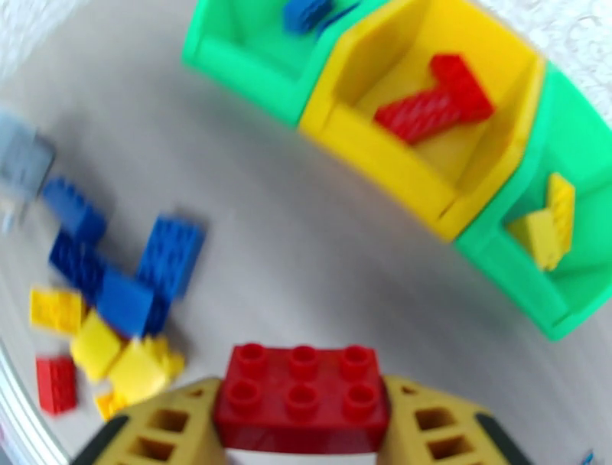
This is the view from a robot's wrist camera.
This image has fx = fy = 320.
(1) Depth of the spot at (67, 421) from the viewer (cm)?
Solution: 17.5 cm
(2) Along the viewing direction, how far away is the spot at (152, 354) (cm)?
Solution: 16.7 cm
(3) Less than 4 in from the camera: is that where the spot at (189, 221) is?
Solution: No
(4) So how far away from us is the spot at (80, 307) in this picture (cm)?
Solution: 17.8 cm
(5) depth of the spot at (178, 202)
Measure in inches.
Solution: 8.6 in
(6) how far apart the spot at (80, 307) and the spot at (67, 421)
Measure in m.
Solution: 0.121 m
